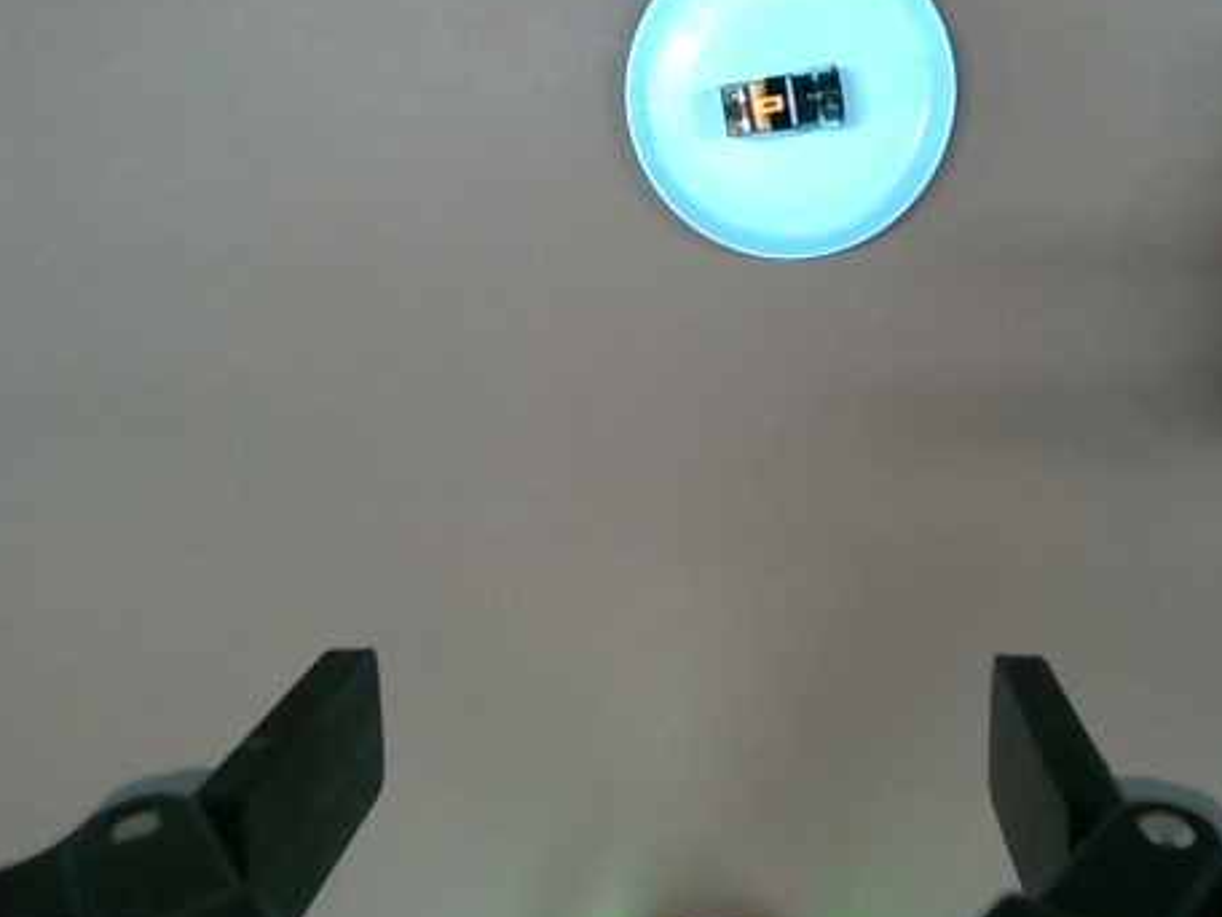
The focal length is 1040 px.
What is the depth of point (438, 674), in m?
0.687
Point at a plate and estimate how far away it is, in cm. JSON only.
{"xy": [789, 202], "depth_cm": 60.7}
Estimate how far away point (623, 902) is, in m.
0.716
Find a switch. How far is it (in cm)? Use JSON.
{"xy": [789, 103], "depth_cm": 56.7}
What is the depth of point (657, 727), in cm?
68.8
